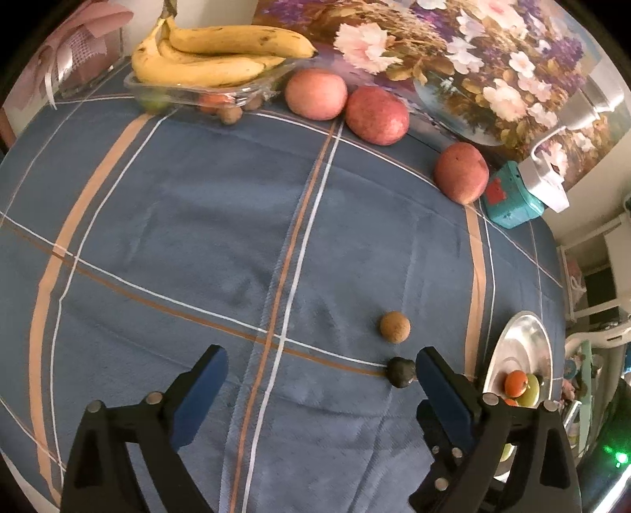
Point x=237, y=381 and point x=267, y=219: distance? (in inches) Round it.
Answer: 5
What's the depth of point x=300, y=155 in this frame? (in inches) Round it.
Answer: 8
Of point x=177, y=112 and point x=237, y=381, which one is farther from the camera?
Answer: point x=177, y=112
